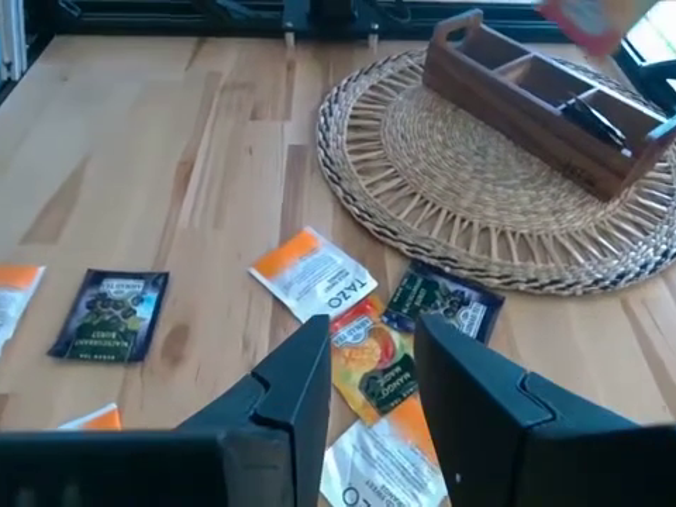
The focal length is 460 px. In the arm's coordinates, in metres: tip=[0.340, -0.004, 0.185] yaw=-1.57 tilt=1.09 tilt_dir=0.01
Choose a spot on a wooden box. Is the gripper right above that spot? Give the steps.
Wooden box: pixel (540, 103)
Where the gripper would land: below the image
Offset right in the image ≈ 0.173 m
Offset up in the image ≈ 0.323 m
Image right, in the arm's axes = (cos(yaw), sin(yaw)) = (cos(-1.57), sin(-1.57)) = (0.001, -1.000)
Image up, in the arm's axes = (-sin(yaw), cos(yaw)) = (1.000, 0.001)
Move = offset right × image right + offset up × image up = 0.173 × (0.001, -1.000) + 0.323 × (1.000, 0.001) = (0.323, -0.173) m
Goal = tip + move = (0.340, -0.004) + (0.323, -0.173) = (0.663, -0.177) m
Length of the move = √(0.323² + (-0.173)²) = 0.366 m
Lined up (within 0.02 m)? 0.366 ≥ 0.02, so no
